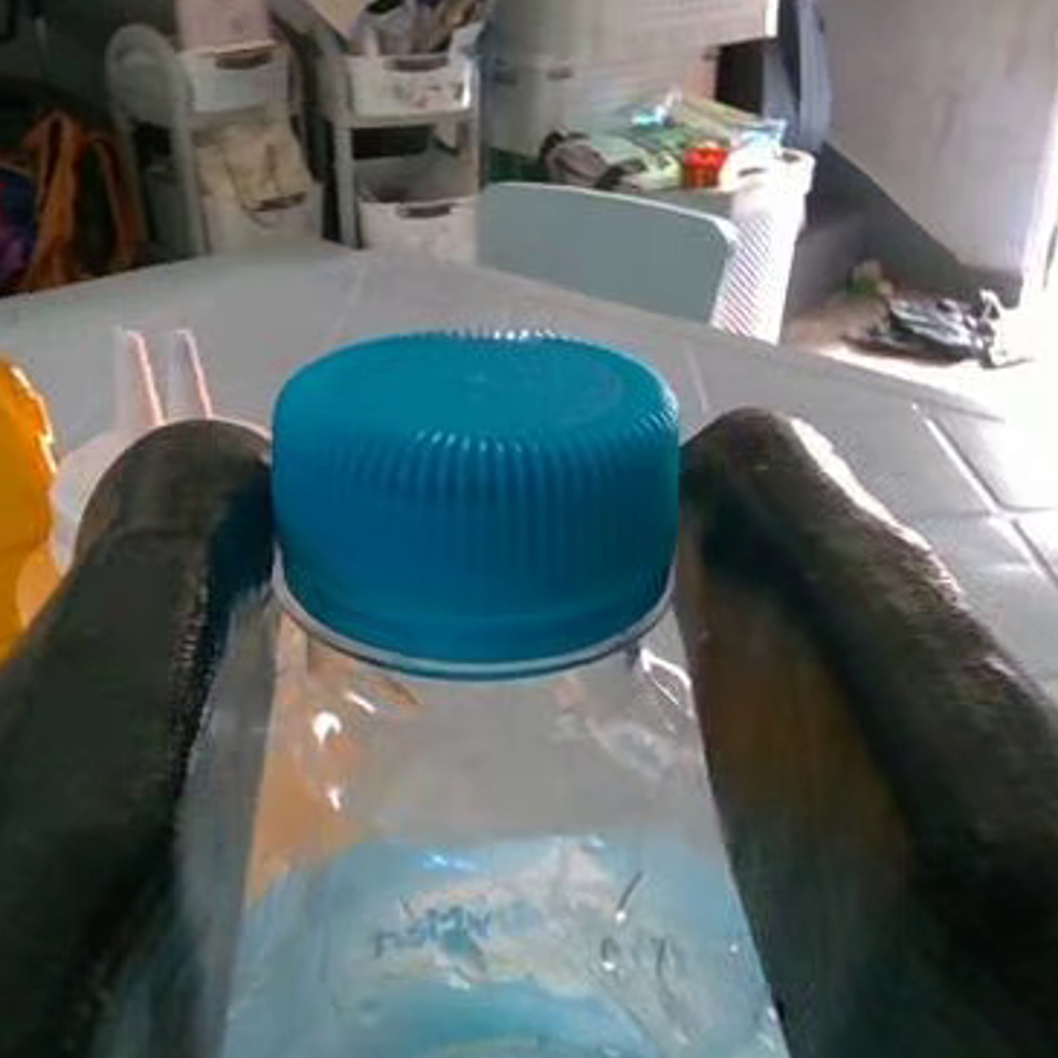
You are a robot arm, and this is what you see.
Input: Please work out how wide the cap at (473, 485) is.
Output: It's about 3.1 centimetres across.
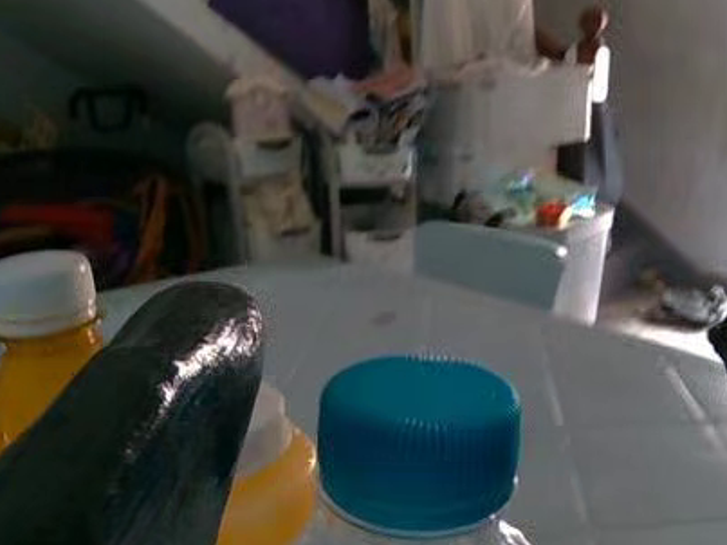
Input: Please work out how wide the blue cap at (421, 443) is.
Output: It's about 3.0 centimetres across.
